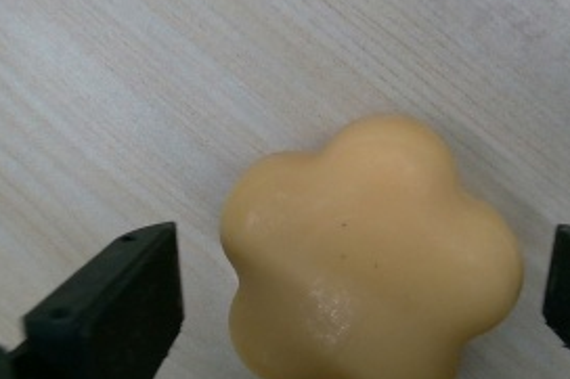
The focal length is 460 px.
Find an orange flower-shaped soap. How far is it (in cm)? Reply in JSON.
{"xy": [390, 218], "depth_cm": 9.4}
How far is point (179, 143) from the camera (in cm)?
12.8
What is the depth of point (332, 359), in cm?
10.2
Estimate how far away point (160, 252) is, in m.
0.087
